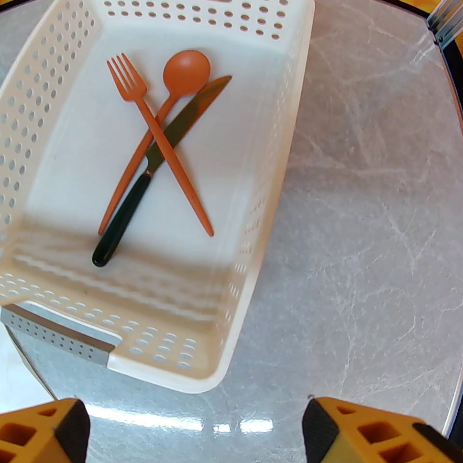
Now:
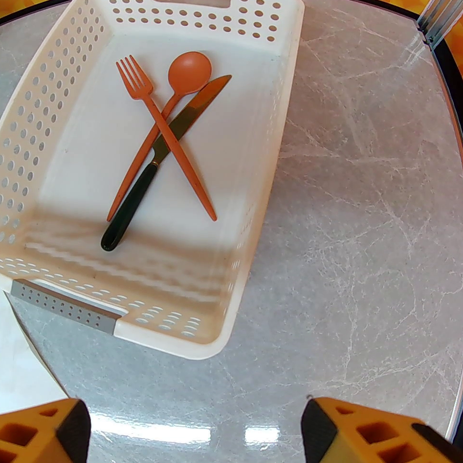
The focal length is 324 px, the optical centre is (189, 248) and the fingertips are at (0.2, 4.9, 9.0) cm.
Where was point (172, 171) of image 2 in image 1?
[166, 182]
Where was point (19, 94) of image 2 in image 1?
[2, 100]
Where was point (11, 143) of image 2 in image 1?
out of view
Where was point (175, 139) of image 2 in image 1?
[170, 146]
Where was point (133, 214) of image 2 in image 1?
[125, 228]
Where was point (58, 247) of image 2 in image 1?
[48, 261]
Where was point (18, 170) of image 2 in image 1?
[4, 182]
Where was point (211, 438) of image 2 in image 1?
[206, 450]
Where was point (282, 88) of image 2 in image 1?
[289, 92]
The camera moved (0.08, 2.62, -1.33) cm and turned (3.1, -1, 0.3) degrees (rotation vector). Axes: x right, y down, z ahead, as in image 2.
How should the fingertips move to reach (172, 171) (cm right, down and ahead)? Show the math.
Match in image 1: (166, 182)
Lens distortion: small
With the camera's turn undone = (166, 182) rotated by (-3.1, 1, -0.3) degrees = (172, 200)
Parallax in y = 200 - 171 = 29 px
Pixels from centre = 200 - 248 = -48 px
Depth = (focal length · move down - pixels from centre · move ahead) / parallax = (324 · 2.62 - (-48) · (-1.33)) / 29 = (848.88 - 63.84) / 29 = 785.04 / 29 = 27.1 cm
Right of the camera ≈ -1.4 cm
Down from the camera ≈ -6.6 cm
From the fingertips = (right, down, depth) - fingertips = (-1.4, -6.6, 27.1) - (0.2, 4.9, 9.0) = (-1.6, -11.5, 18.1) cm
Between the fingers? no
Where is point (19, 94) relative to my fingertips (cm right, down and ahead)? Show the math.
Match in image 1: (2, 100)
Lens distortion: too large to triangulate
Depth ≈ 20.7 cm
Right of the camera ≈ -13.7 cm
Down from the camera ≈ -12.4 cm
From the fingertips = (right, down, depth) - fingertips = (-13.7, -12.4, 20.7) - (0.2, 4.9, 9.0) = (-13.9, -17.3, 11.7) cm
Between the fingers? no
